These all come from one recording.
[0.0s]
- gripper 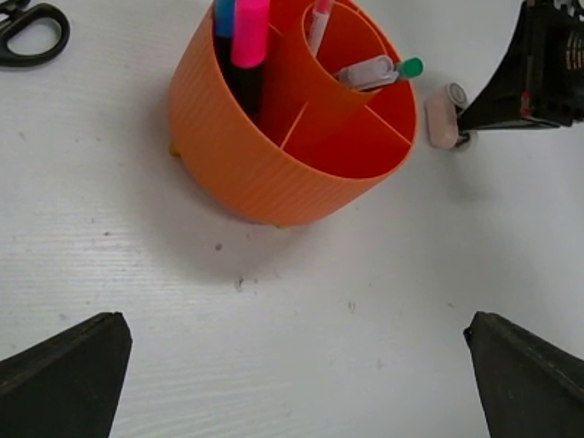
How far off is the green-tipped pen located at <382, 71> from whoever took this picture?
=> ~303 mm
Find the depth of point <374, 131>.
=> ~369 mm
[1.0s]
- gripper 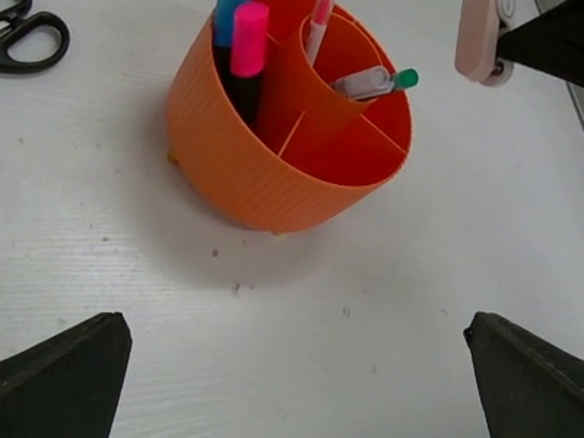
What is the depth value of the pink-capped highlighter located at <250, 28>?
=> ~310 mm
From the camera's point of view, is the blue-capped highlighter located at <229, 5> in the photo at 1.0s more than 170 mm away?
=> Yes
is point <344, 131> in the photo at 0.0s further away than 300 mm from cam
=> Yes
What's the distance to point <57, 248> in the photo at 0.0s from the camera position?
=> ~323 mm
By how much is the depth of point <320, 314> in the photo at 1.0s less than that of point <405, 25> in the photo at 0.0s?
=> 184 mm
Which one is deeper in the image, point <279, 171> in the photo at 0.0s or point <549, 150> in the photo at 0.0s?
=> Point <549, 150> in the photo at 0.0s
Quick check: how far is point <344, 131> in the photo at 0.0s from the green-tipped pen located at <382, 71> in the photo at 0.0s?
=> ~78 mm
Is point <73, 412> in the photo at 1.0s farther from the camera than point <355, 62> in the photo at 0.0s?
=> No
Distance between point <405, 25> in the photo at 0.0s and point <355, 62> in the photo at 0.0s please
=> ~257 mm
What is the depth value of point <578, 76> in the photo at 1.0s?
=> ~344 mm
